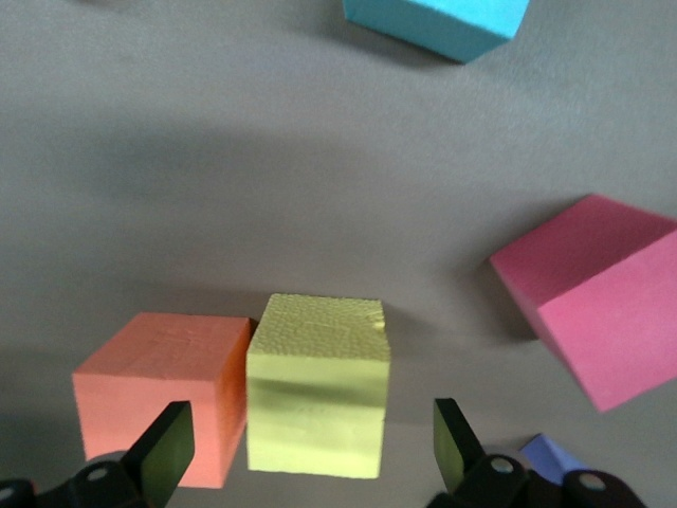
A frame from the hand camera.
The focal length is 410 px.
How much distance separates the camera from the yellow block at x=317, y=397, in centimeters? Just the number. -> 16.7
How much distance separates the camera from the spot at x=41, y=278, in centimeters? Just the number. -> 22.2
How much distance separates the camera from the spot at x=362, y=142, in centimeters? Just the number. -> 19.4
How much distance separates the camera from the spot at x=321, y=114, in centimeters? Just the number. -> 19.1
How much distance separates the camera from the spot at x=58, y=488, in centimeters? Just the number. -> 10.4
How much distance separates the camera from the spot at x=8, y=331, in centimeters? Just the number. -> 23.3
